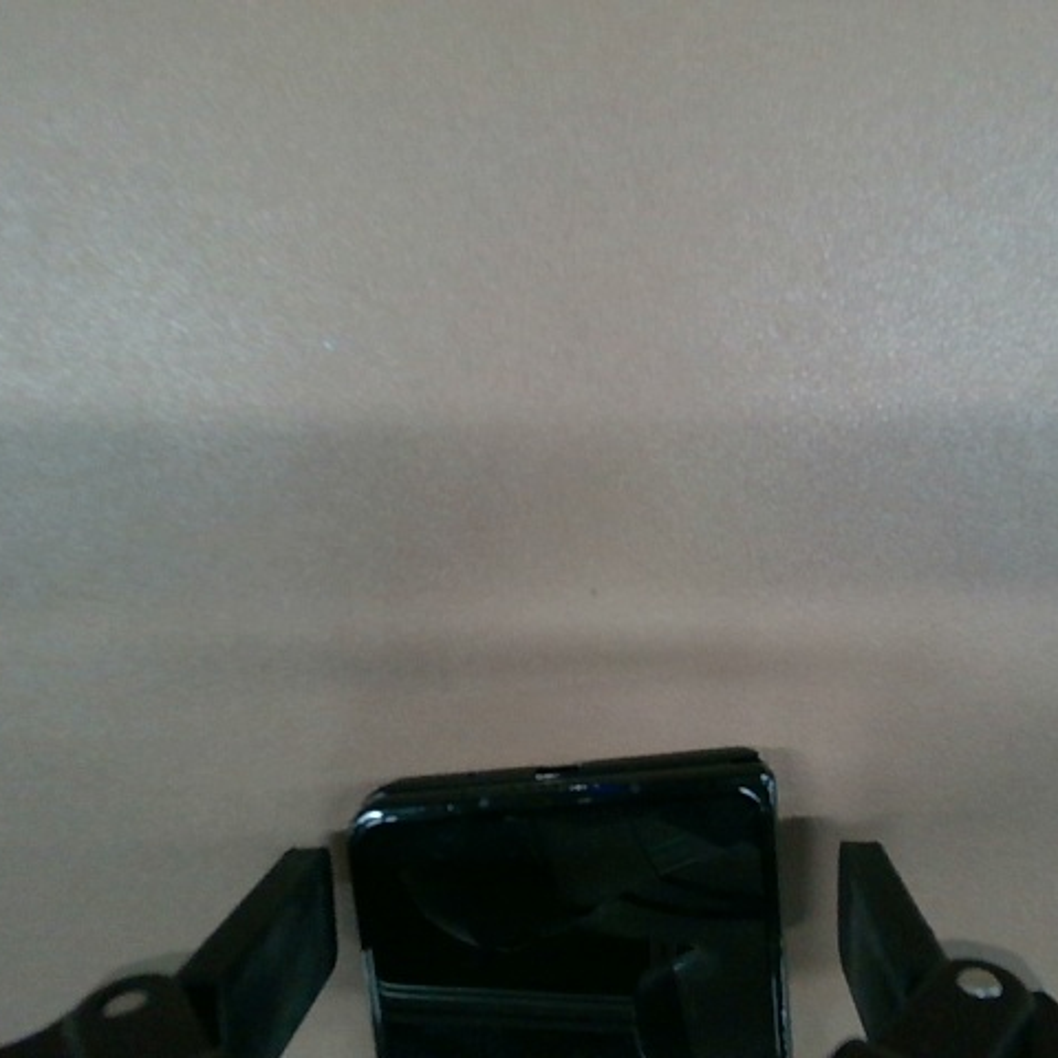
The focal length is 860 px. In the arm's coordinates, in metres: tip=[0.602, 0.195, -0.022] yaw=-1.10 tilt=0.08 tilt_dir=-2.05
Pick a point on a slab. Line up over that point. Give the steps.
Slab: pixel (571, 926)
Where the gripper would land: (590, 861)
Offset right in the image ~ -0.002 m
Offset up in the image ~ 0.000 m
Image right, in the arm's axes = (cos(yaw), sin(yaw)) = (cos(-1.10), sin(-1.10)) = (0.454, -0.891)
Image up, in the arm's axes = (-sin(yaw), cos(yaw)) = (0.891, 0.454)
Move = offset right * image right + offset up * image up = -0.002 * (0.454, -0.891) + 0.000 * (0.891, 0.454) = (-0.001, 0.002) m
Target = tip + move = (0.602, 0.195) + (-0.001, 0.002) = (0.601, 0.197) m
Length of the move = sqrt((-0.001)**2 + 0.002**2) = 0.002 m
Lined up before the move (within 0.02 m)? 0.002 < 0.02, so yes
